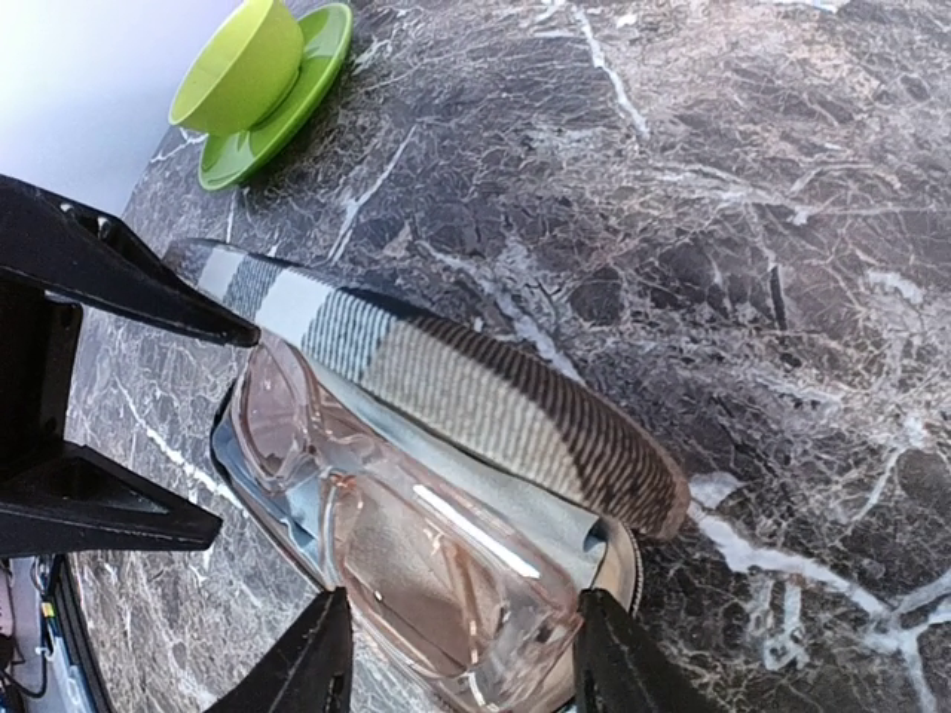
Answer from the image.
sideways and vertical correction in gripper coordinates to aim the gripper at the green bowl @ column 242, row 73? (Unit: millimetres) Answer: left: 128 millimetres; up: 130 millimetres
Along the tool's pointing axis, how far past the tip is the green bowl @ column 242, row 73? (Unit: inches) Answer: 9.1 inches
